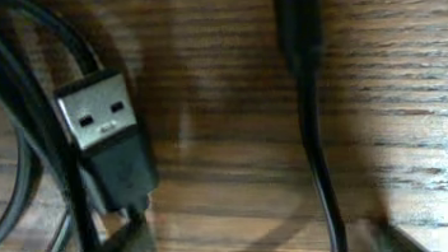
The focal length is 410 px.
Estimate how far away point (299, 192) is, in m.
0.09
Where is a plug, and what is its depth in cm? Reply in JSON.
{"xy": [94, 105], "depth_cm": 8.2}
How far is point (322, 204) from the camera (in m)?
0.09
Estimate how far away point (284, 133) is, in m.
0.09
